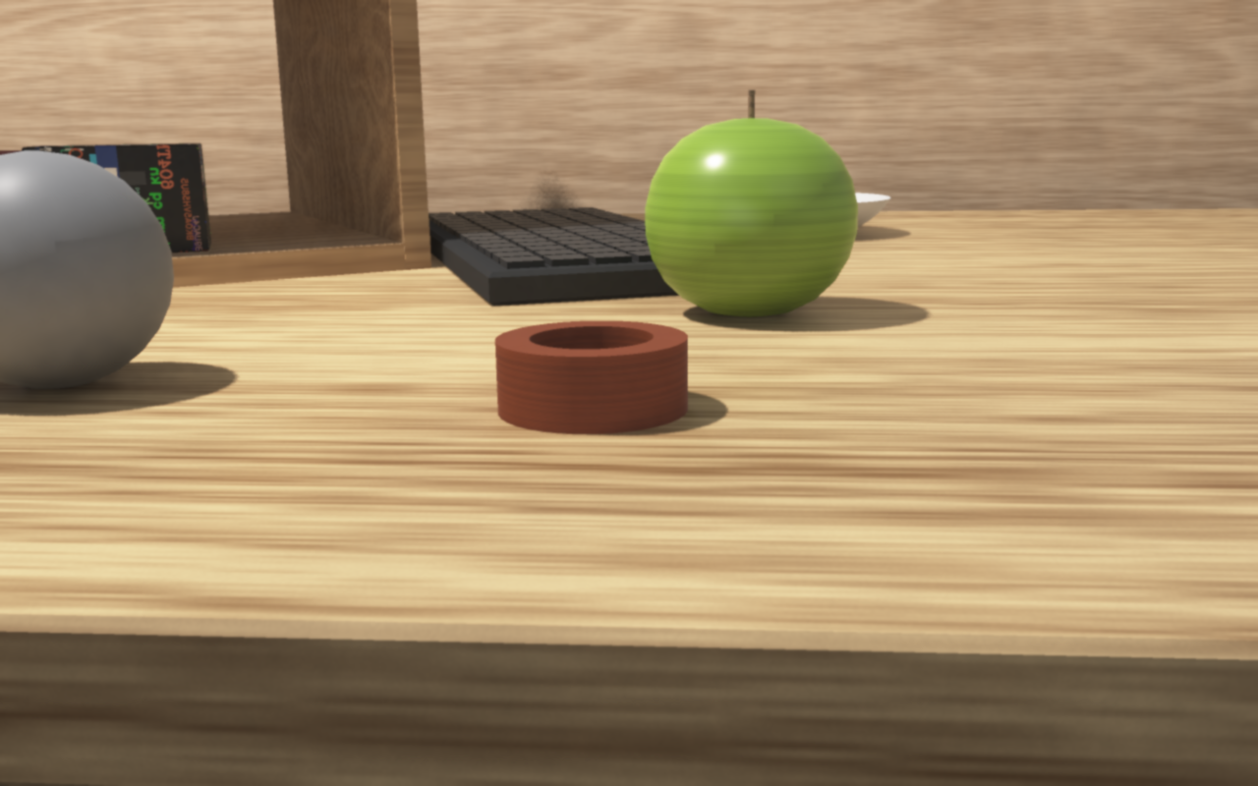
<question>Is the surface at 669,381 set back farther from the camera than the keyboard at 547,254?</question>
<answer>No</answer>
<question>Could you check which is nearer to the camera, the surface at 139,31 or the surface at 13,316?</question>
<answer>The surface at 13,316</answer>
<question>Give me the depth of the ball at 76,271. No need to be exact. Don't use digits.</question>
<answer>Twenty-nine centimetres</answer>
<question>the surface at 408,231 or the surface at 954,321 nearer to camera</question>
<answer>The surface at 954,321</answer>
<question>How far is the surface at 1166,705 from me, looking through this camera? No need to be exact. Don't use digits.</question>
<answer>Sixteen centimetres</answer>
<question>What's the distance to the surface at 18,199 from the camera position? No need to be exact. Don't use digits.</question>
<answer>Twenty-nine centimetres</answer>
